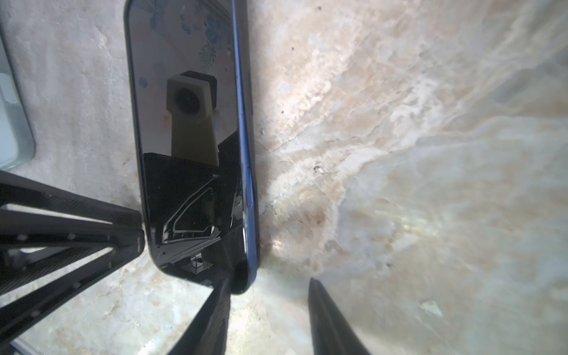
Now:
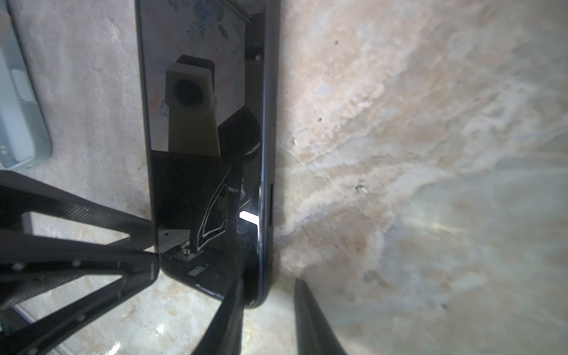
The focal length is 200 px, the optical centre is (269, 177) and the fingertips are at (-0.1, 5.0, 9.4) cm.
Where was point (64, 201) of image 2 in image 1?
[48, 193]
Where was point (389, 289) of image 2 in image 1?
[345, 255]
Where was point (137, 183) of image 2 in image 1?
[122, 178]
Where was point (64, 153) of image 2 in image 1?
[48, 153]
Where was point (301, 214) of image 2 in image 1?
[270, 195]
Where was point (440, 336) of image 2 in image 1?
[387, 291]
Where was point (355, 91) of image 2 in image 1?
[309, 88]
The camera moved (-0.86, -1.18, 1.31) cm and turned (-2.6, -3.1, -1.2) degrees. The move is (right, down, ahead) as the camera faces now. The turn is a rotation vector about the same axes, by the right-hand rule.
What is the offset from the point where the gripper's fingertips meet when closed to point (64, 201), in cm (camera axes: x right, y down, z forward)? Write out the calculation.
Match in image 1: (48, 193)
Lens distortion: small
With the camera's turn undone = (48, 193) rotated by (2.6, 3.1, 1.2) degrees = (71, 179)
Shift in y = 179 - 201 = -22 px
Pixels from centre = 179 - 177 = 2 px
Depth = (focal length · move down - pixels from centre · move ahead) / shift = (200 · (-1.18) - 2 · 1.31) / (-22) = (-236 - 2.62) / (-22) = -238.62 / (-22) = 10.8 cm
Right of the camera = (x - centre x) · depth / focal length = (64 - 269) · 10.8 / 200 = -11.1 cm
Down from the camera = (y - centre y) · depth / focal length = (201 - 177) · 10.8 / 200 = 1.3 cm
Offset = (right, down, depth) - fingertips = (-11.1, 1.3, 10.8) - (-0.1, 5.0, 9.4) = (-11.0, -3.7, 1.4) cm
Is that point where the fingertips would close? no
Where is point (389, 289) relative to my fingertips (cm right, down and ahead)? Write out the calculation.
Match in image 1: (345, 255)
Lens distortion: small
With the camera's turn undone = (345, 255) rotated by (2.6, 3.1, 1.2) degrees = (355, 248)
Shift in y = 248 - 289 = -41 px
Pixels from centre = 248 - 177 = 71 px
Depth = (focal length · move down - pixels from centre · move ahead) / shift = (200 · (-1.18) - 71 · 1.31) / (-41) = (-236 - 93.01) / (-41) = -329.01 / (-41) = 8.0 cm
Right of the camera ≈ 4.9 cm
Down from the camera ≈ 4.2 cm
Offset = (right, down, depth) - fingertips = (4.9, 4.2, 8.0) - (-0.1, 5.0, 9.4) = (5.0, -0.8, -1.4) cm
Is that point where the fingertips would close? maybe
